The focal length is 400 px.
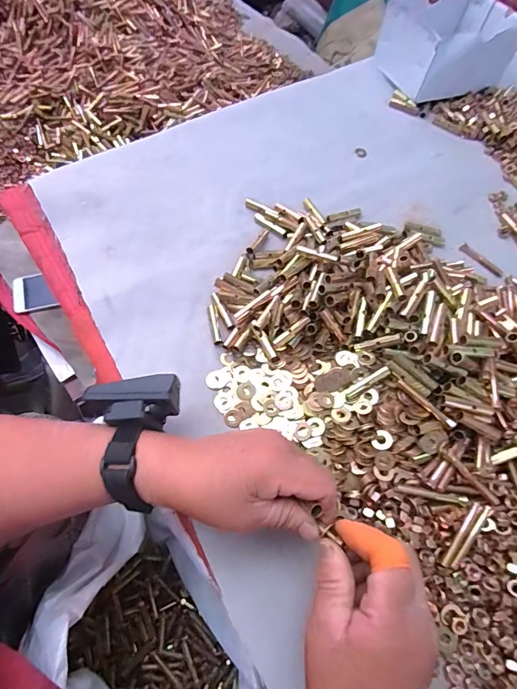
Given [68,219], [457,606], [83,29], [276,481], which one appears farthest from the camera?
[83,29]

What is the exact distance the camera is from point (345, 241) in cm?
45.6

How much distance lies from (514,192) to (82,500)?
62.0cm

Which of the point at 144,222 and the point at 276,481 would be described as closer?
the point at 276,481

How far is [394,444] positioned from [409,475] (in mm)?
29

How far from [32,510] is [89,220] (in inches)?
12.46

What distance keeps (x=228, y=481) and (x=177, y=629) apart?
0.43m

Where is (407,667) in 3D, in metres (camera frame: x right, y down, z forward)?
(0.078, 0.171, 0.214)

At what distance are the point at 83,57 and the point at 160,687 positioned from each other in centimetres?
112.2

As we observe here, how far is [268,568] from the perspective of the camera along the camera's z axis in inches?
12.82

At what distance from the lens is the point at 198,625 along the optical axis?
54.8cm

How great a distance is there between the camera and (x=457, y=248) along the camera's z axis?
0.51m

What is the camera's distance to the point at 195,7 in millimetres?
982

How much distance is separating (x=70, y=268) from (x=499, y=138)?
598 mm

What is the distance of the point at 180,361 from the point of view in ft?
1.29

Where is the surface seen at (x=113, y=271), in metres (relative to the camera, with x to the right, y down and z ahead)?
(-0.156, -0.077, 0.428)

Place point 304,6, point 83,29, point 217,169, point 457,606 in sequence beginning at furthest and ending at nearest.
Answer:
point 304,6 > point 83,29 > point 217,169 > point 457,606

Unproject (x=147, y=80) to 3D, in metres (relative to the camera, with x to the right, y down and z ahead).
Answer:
(-0.217, -0.510, 0.785)

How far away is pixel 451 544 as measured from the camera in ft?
1.06

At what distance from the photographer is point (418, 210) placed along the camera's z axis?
1.715 feet

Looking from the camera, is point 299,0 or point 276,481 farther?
point 299,0

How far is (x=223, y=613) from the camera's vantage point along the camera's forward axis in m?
0.38

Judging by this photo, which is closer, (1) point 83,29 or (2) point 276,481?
(2) point 276,481
